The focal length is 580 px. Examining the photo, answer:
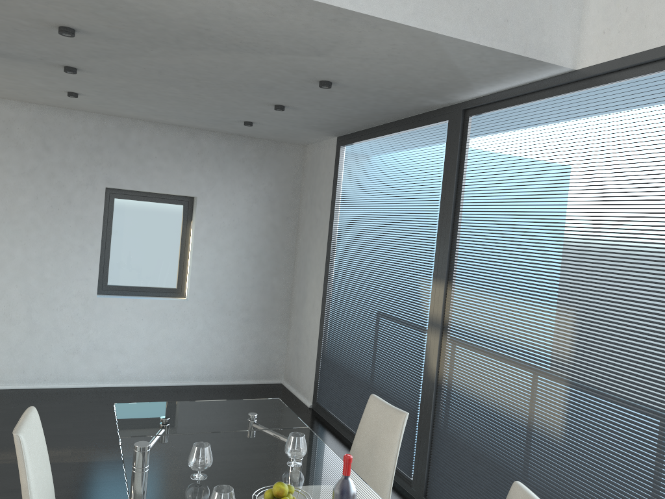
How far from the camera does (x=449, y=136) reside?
3903 millimetres

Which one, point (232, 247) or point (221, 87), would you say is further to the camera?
point (232, 247)

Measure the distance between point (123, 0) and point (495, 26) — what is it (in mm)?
1694

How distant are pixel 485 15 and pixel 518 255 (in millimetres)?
1301

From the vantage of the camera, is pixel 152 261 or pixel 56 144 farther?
pixel 152 261

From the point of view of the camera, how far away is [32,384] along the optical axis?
555 centimetres

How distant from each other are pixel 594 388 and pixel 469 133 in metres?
1.78

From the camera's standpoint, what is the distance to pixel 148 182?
5.85 m

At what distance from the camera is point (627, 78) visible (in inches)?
105

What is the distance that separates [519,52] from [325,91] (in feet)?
4.80

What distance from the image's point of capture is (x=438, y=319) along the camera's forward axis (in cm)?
386

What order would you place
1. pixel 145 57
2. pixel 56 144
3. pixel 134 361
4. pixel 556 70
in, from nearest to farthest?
pixel 556 70, pixel 145 57, pixel 56 144, pixel 134 361

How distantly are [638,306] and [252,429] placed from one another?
190cm

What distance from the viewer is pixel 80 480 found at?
376 centimetres

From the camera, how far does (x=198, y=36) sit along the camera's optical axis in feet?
9.68

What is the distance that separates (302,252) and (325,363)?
134 centimetres

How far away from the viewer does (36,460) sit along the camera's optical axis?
6.92 ft

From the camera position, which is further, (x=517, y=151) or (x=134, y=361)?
(x=134, y=361)

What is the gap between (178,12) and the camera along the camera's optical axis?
2.63m

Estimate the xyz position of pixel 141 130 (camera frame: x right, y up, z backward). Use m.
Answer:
(-1.92, 1.20, -5.79)

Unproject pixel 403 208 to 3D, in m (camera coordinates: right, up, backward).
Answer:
(0.55, 0.31, -4.42)

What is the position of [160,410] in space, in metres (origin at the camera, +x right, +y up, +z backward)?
(-0.91, -0.86, -3.06)

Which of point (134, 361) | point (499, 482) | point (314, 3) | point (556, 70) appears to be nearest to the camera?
point (314, 3)
